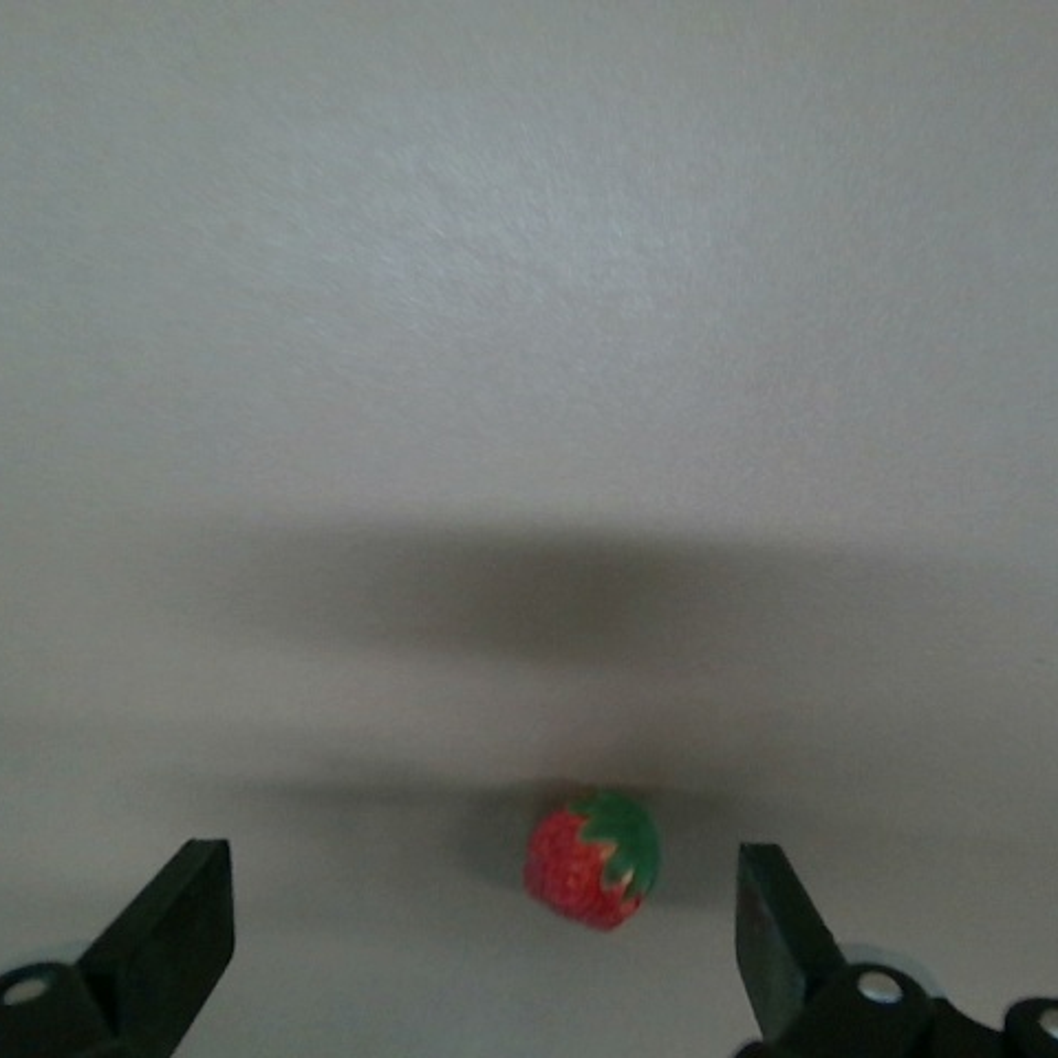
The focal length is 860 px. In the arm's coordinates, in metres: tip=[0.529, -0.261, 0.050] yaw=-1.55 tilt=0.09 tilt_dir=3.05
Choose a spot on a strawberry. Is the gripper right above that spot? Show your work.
Strawberry: pixel (594, 854)
Going straight down, the gripper lands at: (502, 739)
Offset right in the image: about 0.022 m
Offset up in the image: about -0.017 m
Image right, in the arm's axes = (cos(yaw), sin(yaw)) = (cos(-1.55), sin(-1.55)) = (0.021, -1.000)
Image up, in the arm's axes = (-sin(yaw), cos(yaw)) = (1.000, 0.021)
Move = offset right * image right + offset up * image up = 0.022 * (0.021, -1.000) + (-0.017) * (1.000, 0.021) = (-0.017, -0.022) m
New position = tip + move = (0.529, -0.261) + (-0.017, -0.022) = (0.512, -0.283) m
Distance to move = sqrt((-0.017)^2 + (-0.022)^2) = 0.028 m
Lined up (within 0.02 m)? 0.028 >= 0.02, so no
